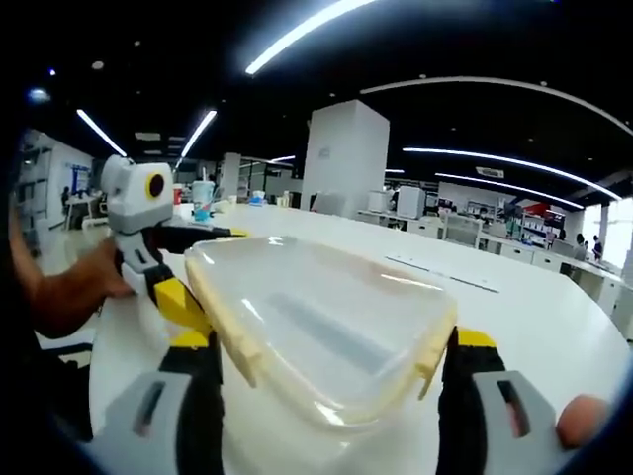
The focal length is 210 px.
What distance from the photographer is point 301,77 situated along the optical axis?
8.258ft

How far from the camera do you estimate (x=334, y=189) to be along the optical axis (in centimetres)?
324.7

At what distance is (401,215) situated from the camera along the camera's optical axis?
2594mm

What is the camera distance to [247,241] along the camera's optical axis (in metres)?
0.207

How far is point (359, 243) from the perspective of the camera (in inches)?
25.78

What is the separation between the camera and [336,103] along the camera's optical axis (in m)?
3.255

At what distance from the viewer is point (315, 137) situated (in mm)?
3457

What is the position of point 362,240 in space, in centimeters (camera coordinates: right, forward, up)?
(12.0, 70.4, -0.2)

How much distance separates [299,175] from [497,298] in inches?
175.11

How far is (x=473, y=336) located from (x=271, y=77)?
12.177 ft

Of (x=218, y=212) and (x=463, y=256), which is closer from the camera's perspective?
(x=463, y=256)

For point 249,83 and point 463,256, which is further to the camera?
point 249,83

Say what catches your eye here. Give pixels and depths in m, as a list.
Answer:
- cup (203, 196): 0.693 m

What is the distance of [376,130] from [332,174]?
4.018 feet

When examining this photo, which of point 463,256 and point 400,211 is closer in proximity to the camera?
point 463,256

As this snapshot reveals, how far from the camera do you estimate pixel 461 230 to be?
6.449ft

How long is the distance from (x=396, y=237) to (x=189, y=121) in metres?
5.724

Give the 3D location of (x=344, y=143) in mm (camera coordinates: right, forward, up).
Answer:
(280, 3068, 1536)
